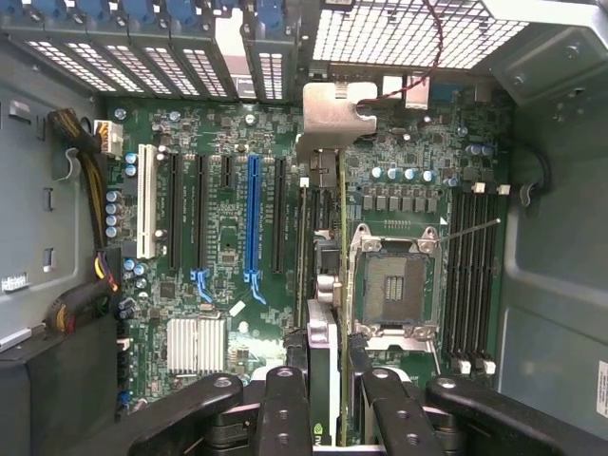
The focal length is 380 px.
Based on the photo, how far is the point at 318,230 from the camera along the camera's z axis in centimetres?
29.9

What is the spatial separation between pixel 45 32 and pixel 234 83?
0.107 meters

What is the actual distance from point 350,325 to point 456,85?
20.6 cm

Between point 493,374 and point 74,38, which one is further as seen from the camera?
point 493,374

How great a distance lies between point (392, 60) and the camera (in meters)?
0.253

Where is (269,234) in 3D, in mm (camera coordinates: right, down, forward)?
(-27, 1, 298)

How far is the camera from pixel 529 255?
284 mm

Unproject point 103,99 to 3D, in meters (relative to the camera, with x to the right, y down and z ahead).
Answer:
(-0.154, -0.103, 0.286)

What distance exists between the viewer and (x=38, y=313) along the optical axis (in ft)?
0.740

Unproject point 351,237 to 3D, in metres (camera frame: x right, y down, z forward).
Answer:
(0.039, 0.003, 0.301)

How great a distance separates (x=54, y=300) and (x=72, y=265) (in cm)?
2.9

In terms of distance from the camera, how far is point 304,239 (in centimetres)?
29.7

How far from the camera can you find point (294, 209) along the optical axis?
29.8cm

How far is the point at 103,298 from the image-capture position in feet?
0.860

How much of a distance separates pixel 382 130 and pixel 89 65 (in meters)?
0.207

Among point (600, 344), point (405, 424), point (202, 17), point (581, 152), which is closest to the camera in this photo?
point (405, 424)

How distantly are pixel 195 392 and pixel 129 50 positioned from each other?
186 mm

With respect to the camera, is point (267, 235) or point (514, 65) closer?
point (514, 65)

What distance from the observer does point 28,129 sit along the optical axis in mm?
213

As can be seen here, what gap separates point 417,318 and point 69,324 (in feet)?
0.825

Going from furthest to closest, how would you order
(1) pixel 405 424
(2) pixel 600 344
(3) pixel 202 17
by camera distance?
(2) pixel 600 344, (3) pixel 202 17, (1) pixel 405 424

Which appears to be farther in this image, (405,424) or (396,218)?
(396,218)

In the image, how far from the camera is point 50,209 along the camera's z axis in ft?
0.774
